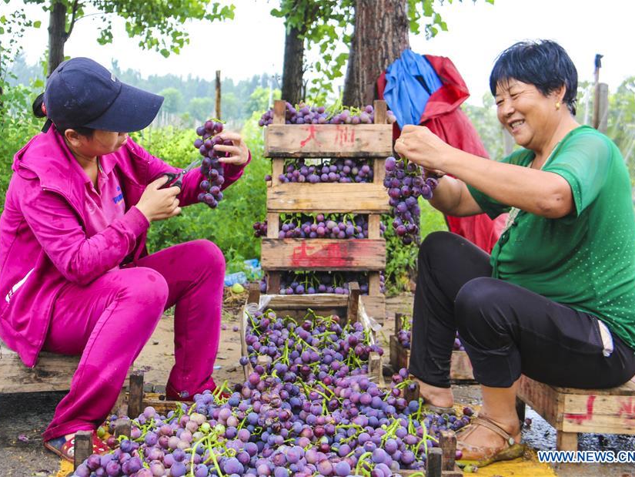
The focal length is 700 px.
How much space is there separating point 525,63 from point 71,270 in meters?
1.64

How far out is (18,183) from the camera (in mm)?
2376

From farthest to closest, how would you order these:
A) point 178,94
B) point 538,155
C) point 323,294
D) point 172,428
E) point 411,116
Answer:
1. point 178,94
2. point 411,116
3. point 323,294
4. point 538,155
5. point 172,428

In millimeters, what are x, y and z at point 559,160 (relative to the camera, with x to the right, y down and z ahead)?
(761, -244, 2206)

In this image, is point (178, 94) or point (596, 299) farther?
point (178, 94)

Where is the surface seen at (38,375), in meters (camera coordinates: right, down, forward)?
(-1.02, 0.50, 2.57)

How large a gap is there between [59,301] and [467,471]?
1478mm

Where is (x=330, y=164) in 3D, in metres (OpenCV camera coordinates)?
(0.07, -0.40, 3.80)

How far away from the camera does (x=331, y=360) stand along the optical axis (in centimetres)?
288

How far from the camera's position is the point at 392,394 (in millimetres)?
2484

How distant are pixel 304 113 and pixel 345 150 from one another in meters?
0.31

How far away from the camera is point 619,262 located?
231cm

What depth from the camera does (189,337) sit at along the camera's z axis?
2.74 metres

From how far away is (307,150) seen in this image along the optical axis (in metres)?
3.64

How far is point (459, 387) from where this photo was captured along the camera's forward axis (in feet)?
10.7

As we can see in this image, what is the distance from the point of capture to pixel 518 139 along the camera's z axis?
2462 mm

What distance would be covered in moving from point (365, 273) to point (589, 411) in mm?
1755

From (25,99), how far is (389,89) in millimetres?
2440

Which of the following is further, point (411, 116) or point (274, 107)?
point (411, 116)

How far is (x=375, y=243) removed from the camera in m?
3.74

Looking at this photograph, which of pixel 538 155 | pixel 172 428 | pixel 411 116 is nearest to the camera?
pixel 172 428

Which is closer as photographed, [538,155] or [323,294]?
[538,155]

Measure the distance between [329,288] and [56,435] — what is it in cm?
180
